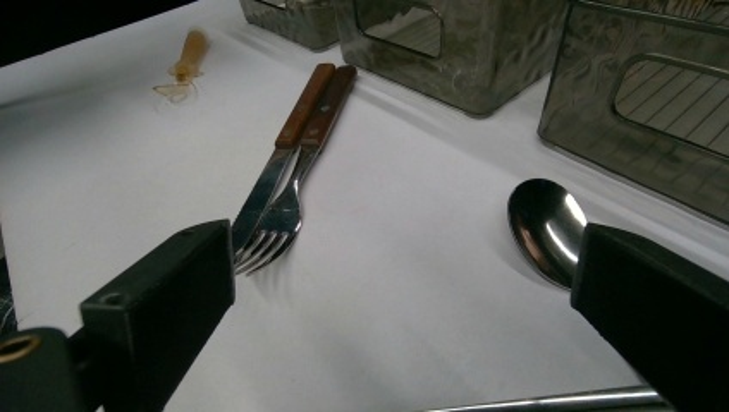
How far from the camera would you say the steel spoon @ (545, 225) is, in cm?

15.7 centimeters.

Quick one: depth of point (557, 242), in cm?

15.4 centimeters.

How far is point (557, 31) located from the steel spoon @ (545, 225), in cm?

15.9 centimeters.

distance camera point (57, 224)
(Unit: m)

0.230 meters.

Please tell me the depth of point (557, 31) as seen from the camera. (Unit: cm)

24.4 centimeters.

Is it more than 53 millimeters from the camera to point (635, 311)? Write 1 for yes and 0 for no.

1

